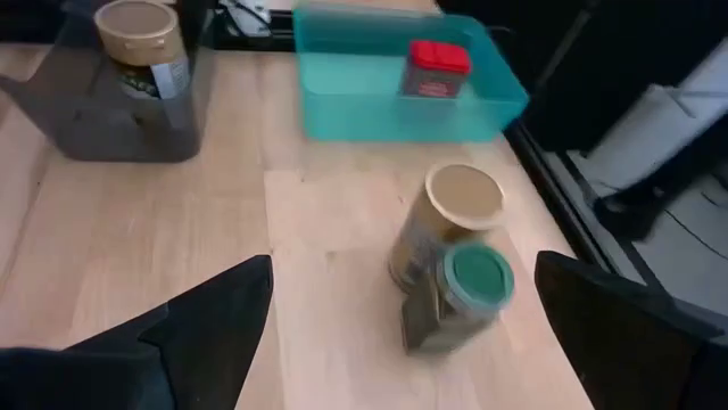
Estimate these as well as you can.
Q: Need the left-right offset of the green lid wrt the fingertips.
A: From here, 5.6 centimeters right.
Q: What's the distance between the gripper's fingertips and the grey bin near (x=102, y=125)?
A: 31.5 centimeters in a straight line.
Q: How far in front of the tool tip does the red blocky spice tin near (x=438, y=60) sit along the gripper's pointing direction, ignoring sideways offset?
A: Roughly 32.7 centimeters ahead of the tips.
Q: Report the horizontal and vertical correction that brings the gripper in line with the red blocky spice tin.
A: You'd go 6.7 centimeters right and 6.4 centimeters up.
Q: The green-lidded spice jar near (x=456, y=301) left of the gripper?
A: No
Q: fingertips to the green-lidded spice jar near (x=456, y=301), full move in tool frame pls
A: Shift 4.2 centimeters right, 6.9 centimeters down and 8.3 centimeters forward.
